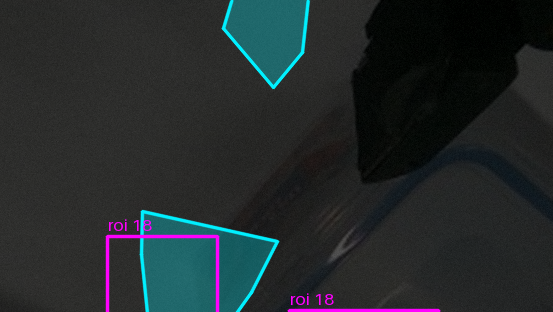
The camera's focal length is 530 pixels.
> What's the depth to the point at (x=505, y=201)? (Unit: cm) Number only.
15.7
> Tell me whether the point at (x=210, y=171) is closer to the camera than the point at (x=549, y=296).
nope
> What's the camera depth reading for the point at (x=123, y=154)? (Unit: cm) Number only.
19.5
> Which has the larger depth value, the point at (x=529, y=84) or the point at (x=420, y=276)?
point at (x=529, y=84)
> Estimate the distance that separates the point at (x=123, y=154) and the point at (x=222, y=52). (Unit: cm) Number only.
5.3
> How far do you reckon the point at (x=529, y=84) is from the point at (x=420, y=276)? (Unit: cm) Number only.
10.6
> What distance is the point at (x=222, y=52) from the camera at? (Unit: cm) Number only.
18.8
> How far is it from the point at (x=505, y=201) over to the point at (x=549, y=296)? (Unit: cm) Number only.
4.5
